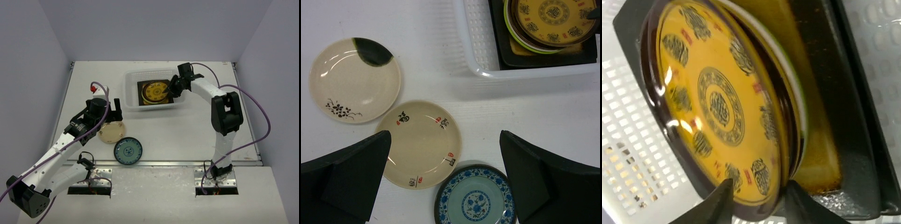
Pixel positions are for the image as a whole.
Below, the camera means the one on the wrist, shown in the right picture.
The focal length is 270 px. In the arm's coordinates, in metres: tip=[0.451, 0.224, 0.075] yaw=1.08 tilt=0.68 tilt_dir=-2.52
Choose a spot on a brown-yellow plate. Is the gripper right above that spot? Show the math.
Brown-yellow plate: pixel (717, 102)
Spot straight below the gripper: (769, 175)
Offset right in the image: about -0.050 m
Offset up in the image: about 0.030 m
Image right, in the arm's axes = (cos(yaw), sin(yaw)) = (cos(1.08), sin(1.08)) = (0.471, 0.882)
Image up, in the arm's axes = (-sin(yaw), cos(yaw)) = (-0.882, 0.471)
Move = offset right * image right + offset up * image up = -0.050 * (0.471, 0.882) + 0.030 * (-0.882, 0.471) = (-0.050, -0.030) m
Goal = tip + move = (0.451, 0.224) + (-0.050, -0.030) = (0.401, 0.194) m
Length of the move = sqrt((-0.050)^2 + (-0.030)^2) = 0.058 m
Lined up (within 0.02 m)? 0.058 >= 0.02, so no
